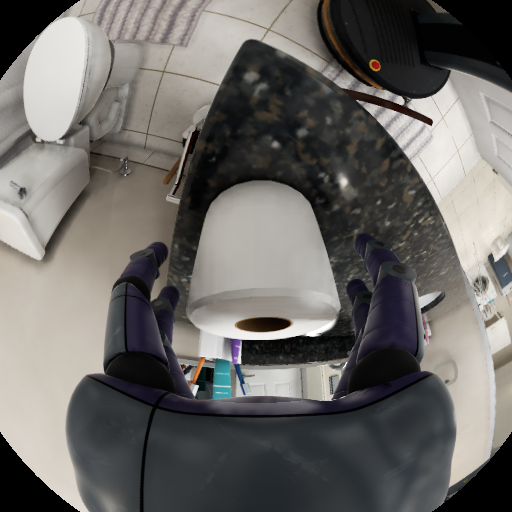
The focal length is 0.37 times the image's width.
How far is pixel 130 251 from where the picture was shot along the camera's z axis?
50.0 cm

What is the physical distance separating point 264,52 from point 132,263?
156mm

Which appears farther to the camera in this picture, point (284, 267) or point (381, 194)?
point (381, 194)

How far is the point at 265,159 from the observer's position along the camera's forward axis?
0.425ft

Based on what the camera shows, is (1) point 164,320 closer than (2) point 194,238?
Yes

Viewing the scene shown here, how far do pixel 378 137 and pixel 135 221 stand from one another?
697 millimetres

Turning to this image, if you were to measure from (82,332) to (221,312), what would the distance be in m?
0.501

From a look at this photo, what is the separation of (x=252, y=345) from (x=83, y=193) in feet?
2.801

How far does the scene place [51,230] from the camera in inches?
12.71

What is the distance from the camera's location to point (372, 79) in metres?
0.361

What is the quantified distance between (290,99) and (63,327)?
0.631 meters

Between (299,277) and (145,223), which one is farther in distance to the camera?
(145,223)

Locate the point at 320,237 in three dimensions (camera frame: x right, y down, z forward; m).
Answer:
(0.047, -0.014, 0.131)

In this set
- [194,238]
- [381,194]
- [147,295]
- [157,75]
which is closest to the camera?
[147,295]

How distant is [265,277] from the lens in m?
0.089

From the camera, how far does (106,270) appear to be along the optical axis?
0.428 meters

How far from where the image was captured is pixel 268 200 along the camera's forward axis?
0.125 metres

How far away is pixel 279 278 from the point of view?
0.088 m

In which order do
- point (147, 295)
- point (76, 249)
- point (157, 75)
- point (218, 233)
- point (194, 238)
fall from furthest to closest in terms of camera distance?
point (157, 75) > point (76, 249) > point (194, 238) > point (218, 233) > point (147, 295)

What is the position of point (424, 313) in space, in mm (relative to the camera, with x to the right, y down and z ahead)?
(812, 277, 612)

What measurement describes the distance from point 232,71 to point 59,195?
0.642m

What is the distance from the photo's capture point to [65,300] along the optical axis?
314mm

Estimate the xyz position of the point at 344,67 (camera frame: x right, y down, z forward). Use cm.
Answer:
(36.1, -76.9, 41.9)
